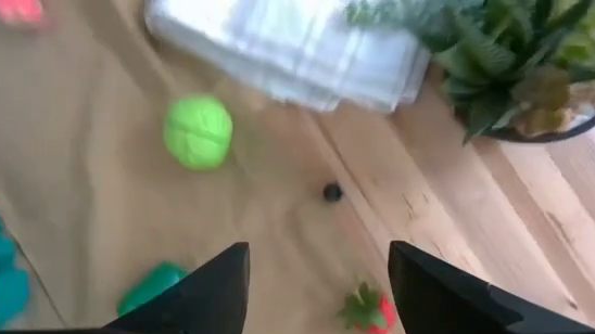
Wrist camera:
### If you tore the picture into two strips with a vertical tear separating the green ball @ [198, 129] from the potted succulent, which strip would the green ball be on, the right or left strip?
left

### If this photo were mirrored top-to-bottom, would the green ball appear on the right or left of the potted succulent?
left

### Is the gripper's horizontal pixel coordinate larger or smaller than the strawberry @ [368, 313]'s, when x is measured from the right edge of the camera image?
larger

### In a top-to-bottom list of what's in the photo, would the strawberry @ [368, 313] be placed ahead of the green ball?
no

